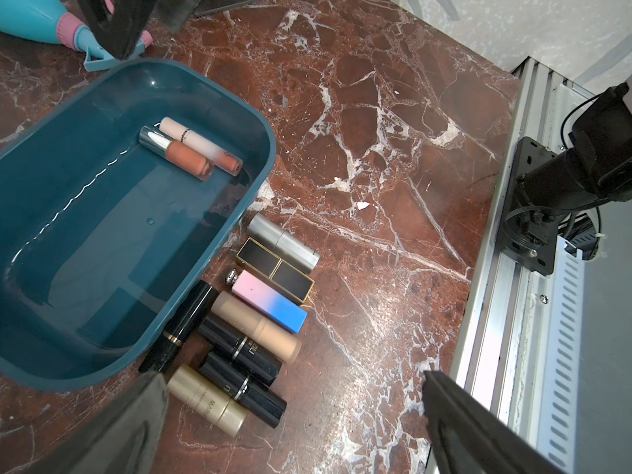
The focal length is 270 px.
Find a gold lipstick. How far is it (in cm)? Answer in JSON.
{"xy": [207, 400], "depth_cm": 20.3}
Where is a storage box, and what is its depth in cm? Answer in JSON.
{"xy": [78, 246], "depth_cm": 23.8}
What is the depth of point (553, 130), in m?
0.435
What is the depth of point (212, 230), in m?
0.267
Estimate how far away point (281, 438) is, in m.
0.219
